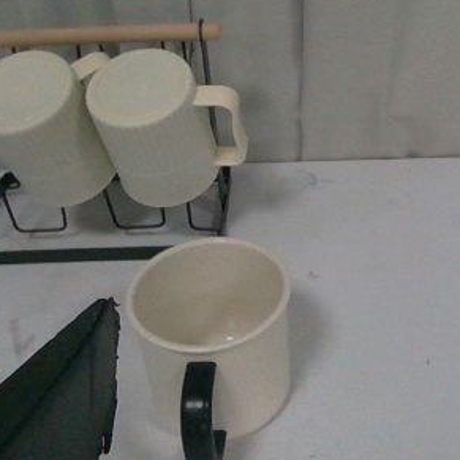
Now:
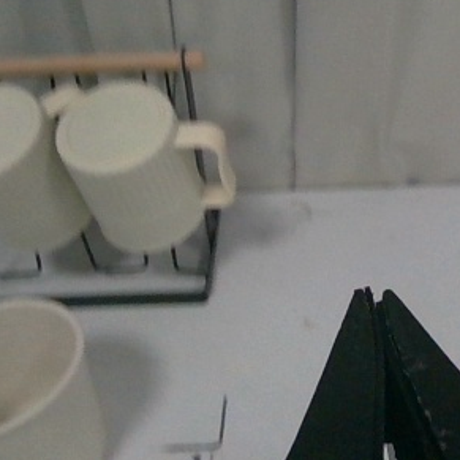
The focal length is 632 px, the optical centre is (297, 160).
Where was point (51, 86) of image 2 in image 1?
[77, 55]
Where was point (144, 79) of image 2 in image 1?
[163, 48]
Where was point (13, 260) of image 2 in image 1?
[41, 218]
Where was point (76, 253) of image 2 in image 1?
[99, 212]
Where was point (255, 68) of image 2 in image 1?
[265, 43]
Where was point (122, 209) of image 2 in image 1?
[144, 162]
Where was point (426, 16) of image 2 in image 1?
out of view
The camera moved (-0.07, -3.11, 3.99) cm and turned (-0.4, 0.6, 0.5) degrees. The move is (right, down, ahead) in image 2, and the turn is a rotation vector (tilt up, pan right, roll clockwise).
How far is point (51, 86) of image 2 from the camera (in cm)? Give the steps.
In image 1: (77, 55)
Lens distortion: small
With the camera's turn undone = (77, 55) rotated by (0.4, -0.6, -0.5) degrees = (68, 52)
Parallax in y = 52 − 86 = -34 px
Pixels from centre = 52 − 160 = -108 px
Depth = (focal length × move down − pixels from centre × move ahead) ÷ parallax = (632 × (-3.11) − (-108) × 3.99) ÷ (-34) = (-1965.52 − (-430.92)) ÷ (-34) = -1534.6 ÷ (-34) = 45.1 cm
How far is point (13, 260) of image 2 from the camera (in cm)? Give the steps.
In image 1: (41, 218)
Lens distortion: small
With the camera's turn undone = (41, 218) rotated by (0.4, -0.6, -0.5) degrees = (34, 216)
Parallax in y = 216 − 260 = -44 px
Pixels from centre = 216 − 160 = 56 px
Depth = (focal length × move down − pixels from centre × move ahead) ÷ parallax = (632 × (-3.11) − 56 × 3.99) ÷ (-44) = (-1965.52 − 223.44) ÷ (-44) = -2188.96 ÷ (-44) = 49.7 cm
